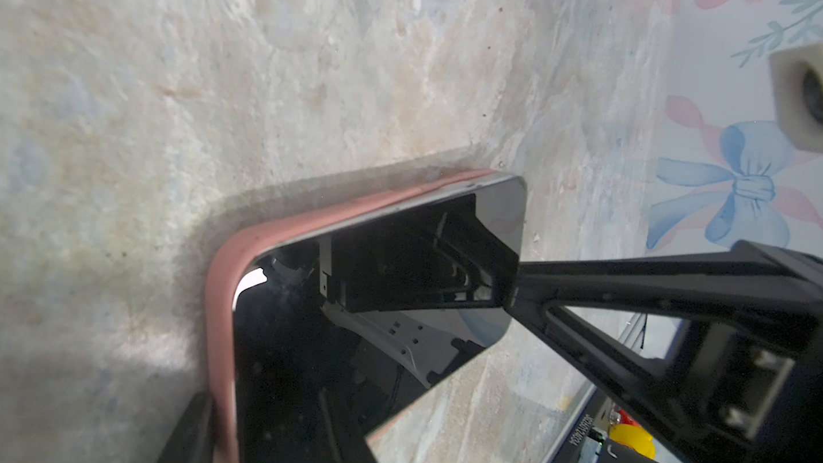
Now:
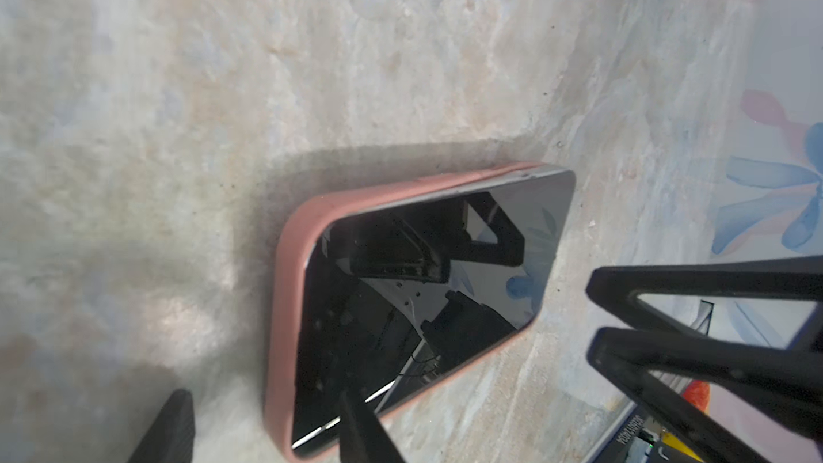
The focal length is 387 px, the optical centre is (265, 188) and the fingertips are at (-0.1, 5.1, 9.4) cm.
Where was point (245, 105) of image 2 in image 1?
[135, 158]
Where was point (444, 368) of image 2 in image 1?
[395, 409]
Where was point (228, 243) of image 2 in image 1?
[122, 321]
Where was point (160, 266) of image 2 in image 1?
[27, 363]
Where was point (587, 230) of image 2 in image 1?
[532, 244]
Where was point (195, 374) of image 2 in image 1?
out of view
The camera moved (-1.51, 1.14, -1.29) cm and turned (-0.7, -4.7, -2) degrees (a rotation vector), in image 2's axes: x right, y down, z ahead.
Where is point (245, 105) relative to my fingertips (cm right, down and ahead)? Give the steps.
Same point in image 1: (135, 158)
Lens distortion: small
Corrected for the turn = (135, 158) rotated by (0.7, 4.7, 2) degrees = (171, 150)
Shift in x = 171 − 245 = -74 px
Pixels from centre = 171 − 265 = -94 px
Depth = (focal length × move right − pixels from centre × move ahead) ÷ shift = (387 × (-1.51) − (-94) × (-1.29)) ÷ (-74) = (-584.37 − 121.26) ÷ (-74) = -705.63 ÷ (-74) = 9.5 cm
Right of the camera = (x − centre x) × depth ÷ focal length = (245 − 265) × 9.5 ÷ 387 = -0.5 cm
Down from the camera = (y − centre y) × depth ÷ focal length = (105 − 188) × 9.5 ÷ 387 = -2.0 cm
From the fingertips = (right, down, depth) − fingertips = (-0.5, -2.0, 9.5) − (-0.1, 5.1, 9.4) = (-0.4, -7.1, 0.1) cm
Would the fingertips close on that exact spot? no
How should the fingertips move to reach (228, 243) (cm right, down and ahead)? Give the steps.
Same point in image 1: (122, 321)
Lens distortion: small
Corrected for the turn = (122, 321) rotated by (0.7, 4.7, 2) degrees = (153, 308)
Shift in x = 153 − 228 = -75 px
Pixels from centre = 153 − 265 = -112 px
Depth = (focal length × move right − pixels from centre × move ahead) ÷ shift = (387 × (-1.51) − (-112) × (-1.29)) ÷ (-75) = (-584.37 − 144.48) ÷ (-75) = -728.85 ÷ (-75) = 9.7 cm
Right of the camera = (x − centre x) × depth ÷ focal length = (228 − 265) × 9.7 ÷ 387 = -0.9 cm
Down from the camera = (y − centre y) × depth ÷ focal length = (243 − 188) × 9.7 ÷ 387 = 1.4 cm
From the fingertips = (right, down, depth) − fingertips = (-0.9, 1.4, 9.7) − (-0.1, 5.1, 9.4) = (-0.8, -3.7, 0.3) cm
Would the fingertips close on that exact spot? no
